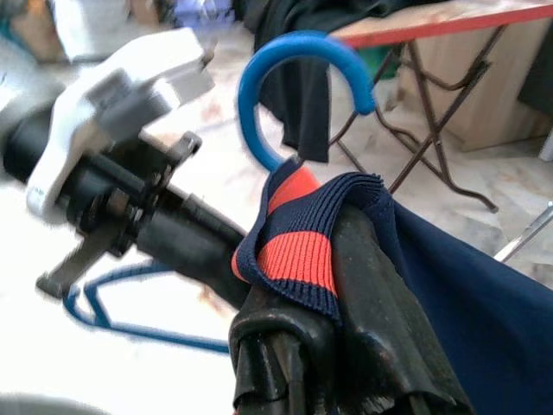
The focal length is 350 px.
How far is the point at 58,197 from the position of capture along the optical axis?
168mm

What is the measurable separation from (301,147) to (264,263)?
640 mm

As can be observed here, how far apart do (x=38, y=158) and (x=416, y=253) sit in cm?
16.7

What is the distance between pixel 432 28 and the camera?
1.901 feet

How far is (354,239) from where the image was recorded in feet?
0.22

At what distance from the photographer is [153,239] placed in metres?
0.18

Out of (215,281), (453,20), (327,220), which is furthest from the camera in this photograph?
(453,20)

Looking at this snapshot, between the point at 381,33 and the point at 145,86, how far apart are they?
0.54 meters

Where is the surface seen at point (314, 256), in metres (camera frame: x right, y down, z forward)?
(0.007, 0.010, 0.062)

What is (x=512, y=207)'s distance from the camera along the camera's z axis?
1.11 meters

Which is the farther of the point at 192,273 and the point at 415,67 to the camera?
the point at 415,67

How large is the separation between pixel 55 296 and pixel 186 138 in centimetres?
9.4

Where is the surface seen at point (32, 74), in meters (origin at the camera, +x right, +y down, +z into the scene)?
(-0.120, -0.063, 0.169)

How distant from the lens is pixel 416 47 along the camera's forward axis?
79.1 centimetres

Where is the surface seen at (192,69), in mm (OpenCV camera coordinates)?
(-36, -57, 147)

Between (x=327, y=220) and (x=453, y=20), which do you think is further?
(x=453, y=20)

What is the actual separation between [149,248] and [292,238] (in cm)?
13.6

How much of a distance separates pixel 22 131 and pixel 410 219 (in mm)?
170

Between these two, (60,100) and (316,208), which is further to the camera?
(60,100)

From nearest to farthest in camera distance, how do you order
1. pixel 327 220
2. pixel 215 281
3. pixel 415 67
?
pixel 327 220, pixel 215 281, pixel 415 67

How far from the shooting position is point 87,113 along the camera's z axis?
144mm

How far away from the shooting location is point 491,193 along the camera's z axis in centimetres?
116.4

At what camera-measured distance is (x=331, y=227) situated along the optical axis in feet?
0.23
